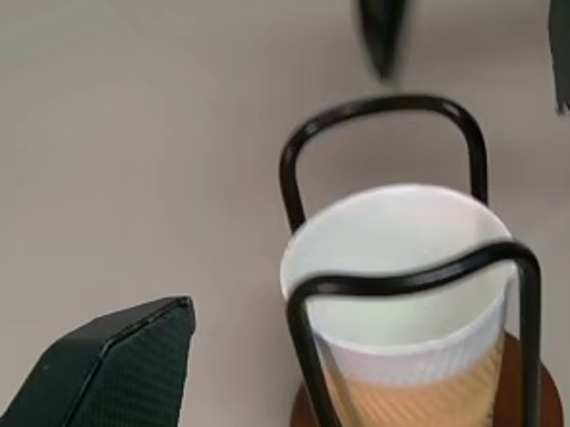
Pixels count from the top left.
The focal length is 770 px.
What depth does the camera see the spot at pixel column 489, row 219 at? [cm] Approximately 22.2 cm
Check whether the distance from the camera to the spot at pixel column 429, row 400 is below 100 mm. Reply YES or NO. NO
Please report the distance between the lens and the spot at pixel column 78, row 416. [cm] Approximately 7.0 cm
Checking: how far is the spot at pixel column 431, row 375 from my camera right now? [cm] Approximately 20.7 cm
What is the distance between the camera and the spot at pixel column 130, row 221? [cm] Approximately 38.6 cm
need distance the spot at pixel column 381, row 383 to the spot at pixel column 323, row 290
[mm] Approximately 39 mm
